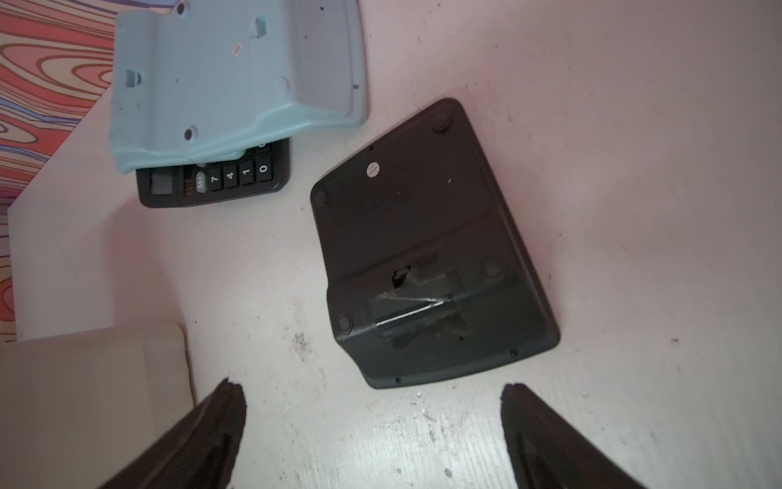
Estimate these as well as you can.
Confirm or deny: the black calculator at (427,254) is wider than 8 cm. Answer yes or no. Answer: yes
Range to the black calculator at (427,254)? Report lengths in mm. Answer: That's 147 mm.
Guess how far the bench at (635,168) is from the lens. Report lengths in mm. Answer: Maybe 133 mm.
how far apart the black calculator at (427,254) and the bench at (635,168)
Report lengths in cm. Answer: About 10.7 cm, straight-line.
